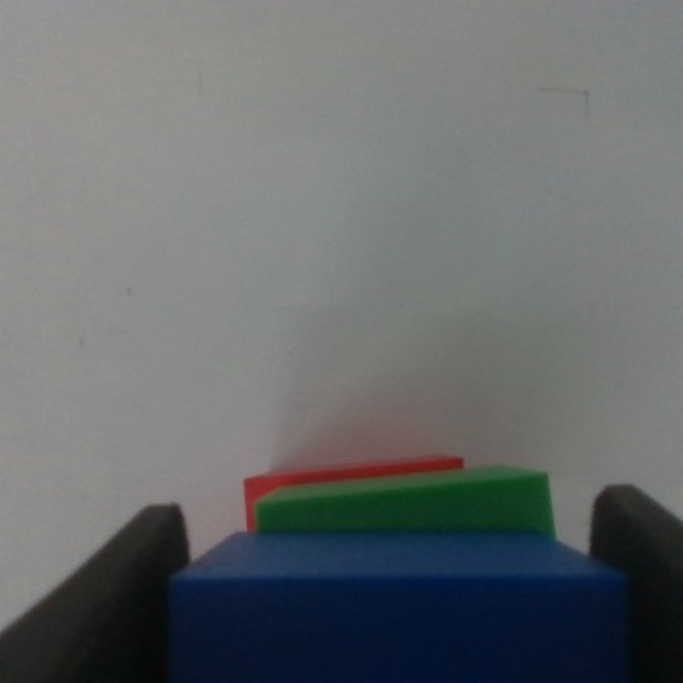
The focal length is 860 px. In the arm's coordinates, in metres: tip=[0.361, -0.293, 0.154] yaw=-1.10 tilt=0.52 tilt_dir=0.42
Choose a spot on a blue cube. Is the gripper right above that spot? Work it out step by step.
Blue cube: at (304, 608)
Where the gripper would land: (410, 552)
Error right in the picture ≈ -0.014 m
Error up in the picture ≈ -0.005 m
Picture right, in the arm's axes = (cos(yaw), sin(yaw)) = (cos(-1.10), sin(-1.10)) = (0.454, -0.891)
Picture up, in the arm's axes = (-sin(yaw), cos(yaw)) = (0.891, 0.454)
Move = error right × picture right + error up × picture up = -0.014 × (0.454, -0.891) + (-0.005) × (0.891, 0.454) = (-0.011, 0.010) m
New position = tip + move = (0.361, -0.293) + (-0.011, 0.010) = (0.350, -0.283) m
Distance to move = √((-0.011)² + 0.010²) = 0.015 m
Lined up (within 0.02 m)? 0.015 < 0.02, so yes
